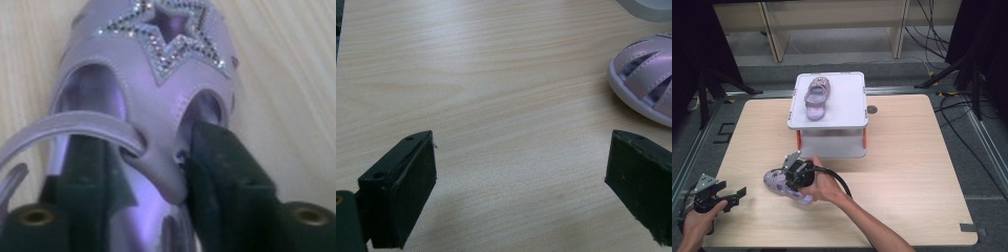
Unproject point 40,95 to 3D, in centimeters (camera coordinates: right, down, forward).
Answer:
(-5.5, -1.3, 16.5)

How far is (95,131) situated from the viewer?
0.306 ft

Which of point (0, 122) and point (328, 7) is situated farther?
point (328, 7)

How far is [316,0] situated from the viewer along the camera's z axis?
0.225 m

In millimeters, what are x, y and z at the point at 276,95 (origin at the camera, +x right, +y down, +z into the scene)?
(50, -14, 192)

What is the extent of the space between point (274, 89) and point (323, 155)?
3.6 centimetres

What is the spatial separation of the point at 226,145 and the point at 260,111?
9.9cm

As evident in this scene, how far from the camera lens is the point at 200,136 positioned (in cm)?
9.6

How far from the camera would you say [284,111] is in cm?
18.9

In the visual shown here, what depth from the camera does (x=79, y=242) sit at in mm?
71

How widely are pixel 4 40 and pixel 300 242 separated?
0.505 ft

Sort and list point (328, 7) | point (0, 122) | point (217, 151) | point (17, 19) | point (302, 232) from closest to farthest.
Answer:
1. point (302, 232)
2. point (217, 151)
3. point (0, 122)
4. point (17, 19)
5. point (328, 7)

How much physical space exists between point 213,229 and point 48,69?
11.8 cm

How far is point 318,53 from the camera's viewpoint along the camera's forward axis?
0.209 metres

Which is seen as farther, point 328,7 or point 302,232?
point 328,7

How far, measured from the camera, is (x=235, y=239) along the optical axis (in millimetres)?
77

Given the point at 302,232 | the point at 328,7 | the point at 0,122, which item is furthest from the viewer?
the point at 328,7

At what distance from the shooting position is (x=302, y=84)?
19.8 cm

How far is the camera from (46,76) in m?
0.169

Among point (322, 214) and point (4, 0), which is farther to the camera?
point (4, 0)

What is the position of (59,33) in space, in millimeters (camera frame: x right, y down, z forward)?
(-51, -43, 180)

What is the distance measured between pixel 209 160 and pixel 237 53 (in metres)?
0.120

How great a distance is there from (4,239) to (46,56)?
0.127m
